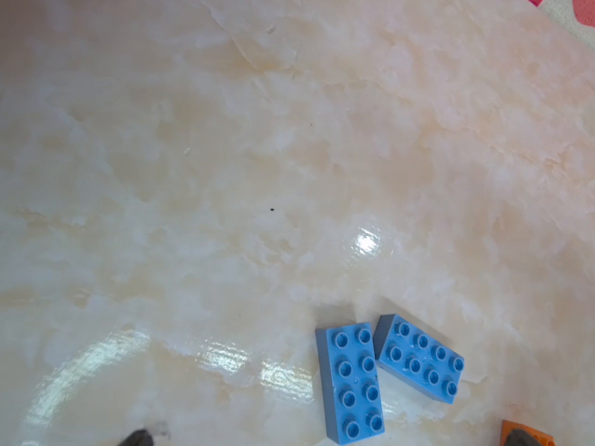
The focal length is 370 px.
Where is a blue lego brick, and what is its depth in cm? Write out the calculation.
Location: (354, 421)
Edges: (322, 388), (377, 380)
Span in pixels = sqrt((377 - 322)**2 + (388 - 380)**2) = 56 px
Actual span ~ 3.5 cm
Depth = focal length * actual span / span in pixels = 370 * 3.5 / 56 = 23.1 cm
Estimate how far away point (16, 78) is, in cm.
20.6
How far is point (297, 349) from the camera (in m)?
0.23
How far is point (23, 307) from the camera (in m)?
0.19
